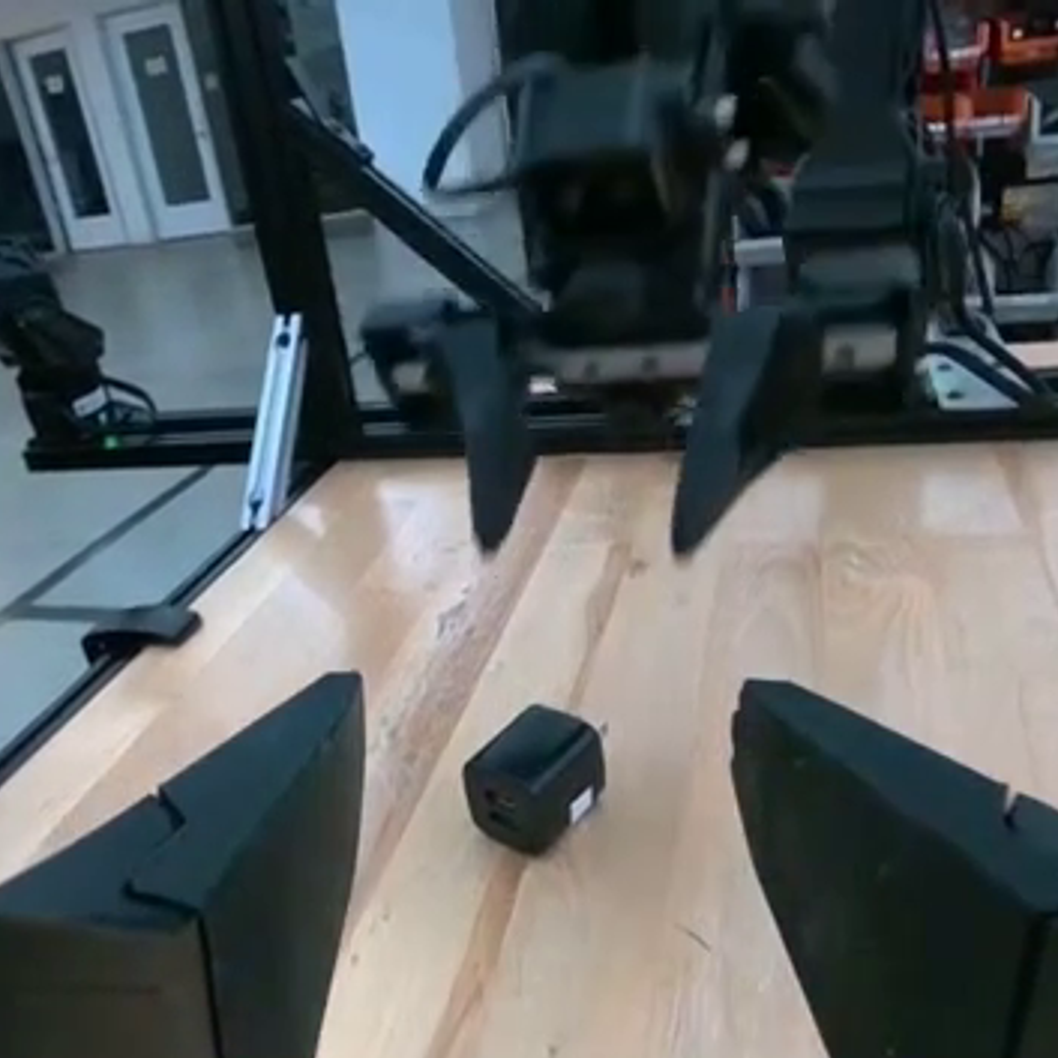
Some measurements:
The black adapter @ (537, 768) appears at a camera distance of 316 mm.
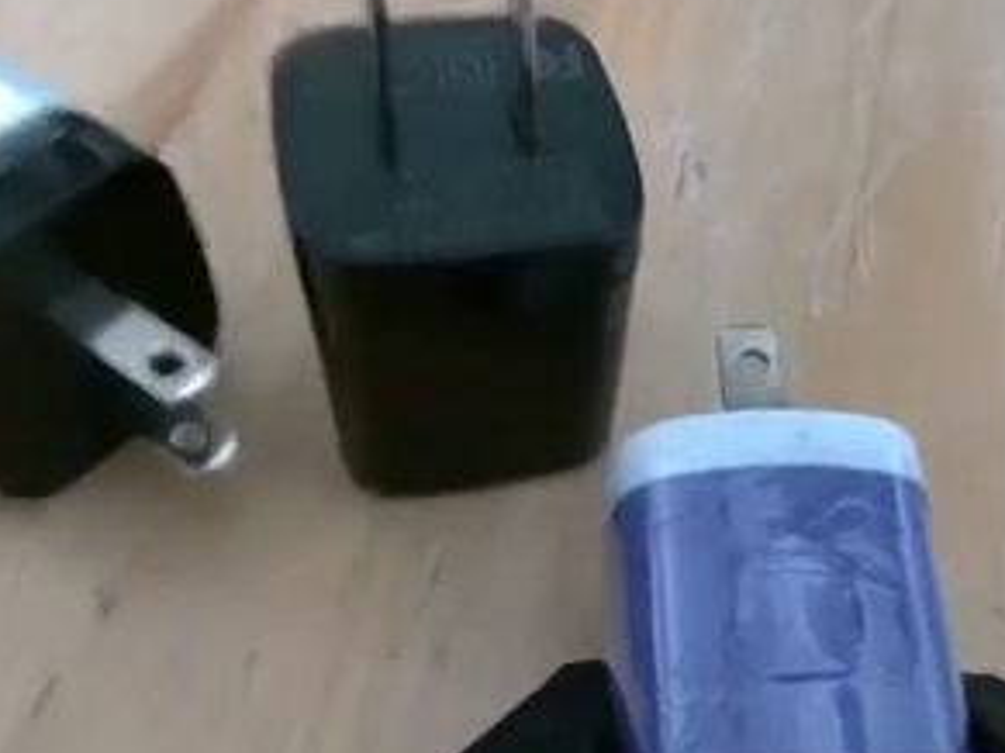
The blue-and-white charging adapter @ (782, 661) appears at a camera distance of 89 mm.
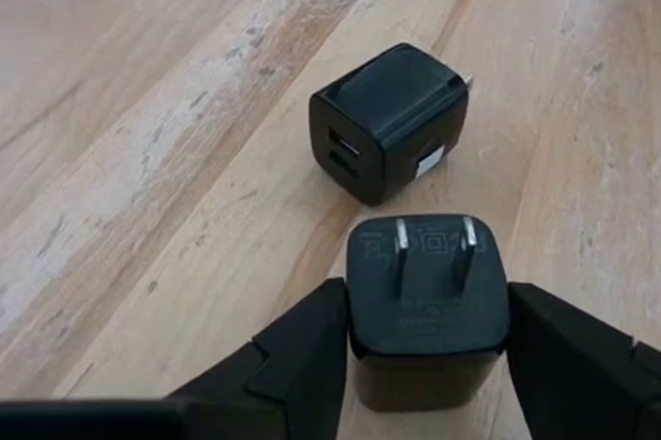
The black adapter @ (389, 113) appears at a camera distance of 138 mm.
